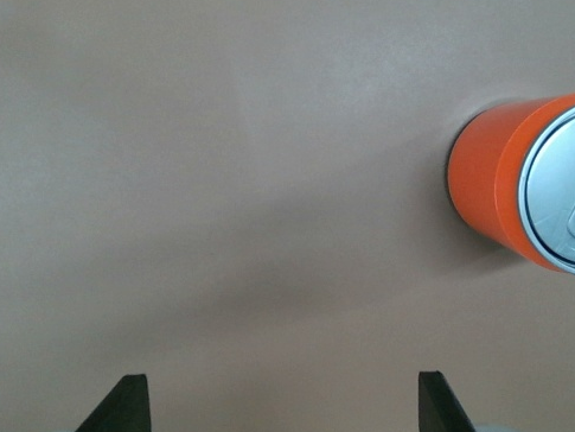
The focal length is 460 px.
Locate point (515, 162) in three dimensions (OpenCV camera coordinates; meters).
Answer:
(0.212, -0.050, 0.413)

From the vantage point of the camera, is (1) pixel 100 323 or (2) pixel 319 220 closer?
(2) pixel 319 220

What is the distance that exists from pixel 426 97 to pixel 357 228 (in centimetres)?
19.3

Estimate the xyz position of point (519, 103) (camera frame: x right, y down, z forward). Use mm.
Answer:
(261, -126, 496)

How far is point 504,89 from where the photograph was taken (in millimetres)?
574

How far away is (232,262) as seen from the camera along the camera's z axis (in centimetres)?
64.1

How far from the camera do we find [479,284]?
0.62 m

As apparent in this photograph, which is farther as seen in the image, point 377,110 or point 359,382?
point 359,382

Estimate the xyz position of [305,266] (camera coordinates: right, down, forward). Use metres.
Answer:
(0.025, 0.069, 0.635)

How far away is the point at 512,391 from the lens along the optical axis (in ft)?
2.12

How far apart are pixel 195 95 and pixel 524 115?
396 millimetres

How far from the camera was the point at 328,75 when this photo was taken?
587mm

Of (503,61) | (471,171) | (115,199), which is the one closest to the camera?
(471,171)

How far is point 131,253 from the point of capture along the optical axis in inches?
25.58

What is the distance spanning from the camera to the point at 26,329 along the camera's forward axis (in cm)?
68.1

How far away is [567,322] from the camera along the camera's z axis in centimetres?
62.2

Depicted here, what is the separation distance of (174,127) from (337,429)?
490 millimetres

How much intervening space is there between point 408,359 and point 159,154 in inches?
17.64

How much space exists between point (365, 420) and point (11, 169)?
2.008 feet

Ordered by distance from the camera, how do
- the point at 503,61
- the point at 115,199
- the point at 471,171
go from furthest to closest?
1. the point at 115,199
2. the point at 503,61
3. the point at 471,171

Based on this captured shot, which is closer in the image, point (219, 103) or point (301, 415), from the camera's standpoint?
point (219, 103)

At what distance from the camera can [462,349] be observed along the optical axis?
641 mm

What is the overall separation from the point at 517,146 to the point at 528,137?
0.01 metres
